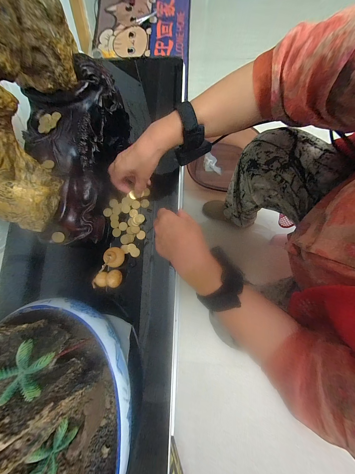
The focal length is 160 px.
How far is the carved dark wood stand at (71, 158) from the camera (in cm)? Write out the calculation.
Edges: (77, 52), (94, 241)
True size ≈ 39.4 cm
Size in the image = √((94 − 77)² + (241 − 52)²) = 190 px
Distance from the camera = focal length × true size ÷ size in the image = 160 × 39.4 ÷ 190 = 33.2 cm
